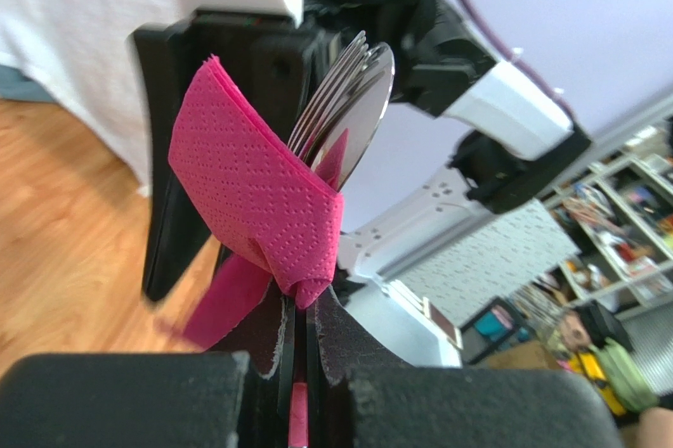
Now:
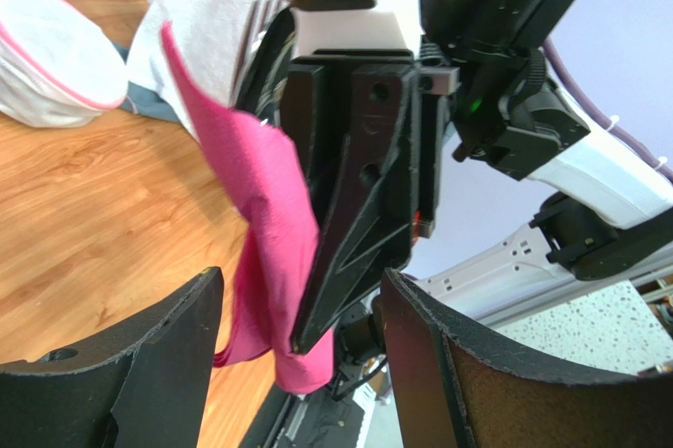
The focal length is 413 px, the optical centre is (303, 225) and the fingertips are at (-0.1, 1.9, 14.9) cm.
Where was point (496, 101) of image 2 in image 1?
[400, 41]
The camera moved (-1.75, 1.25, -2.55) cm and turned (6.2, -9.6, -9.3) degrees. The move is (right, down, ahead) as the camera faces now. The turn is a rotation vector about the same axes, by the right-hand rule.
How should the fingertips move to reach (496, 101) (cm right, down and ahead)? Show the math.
In image 1: (400, 41)
Lens distortion: too large to triangulate
Depth ≈ 24.5 cm
Right of the camera ≈ 11.6 cm
Down from the camera ≈ -7.4 cm
Offset = (right, down, depth) - fingertips = (11.6, -7.4, 24.5) - (-0.1, 1.9, 14.9) = (11.7, -9.3, 9.6) cm
Between the fingers? no
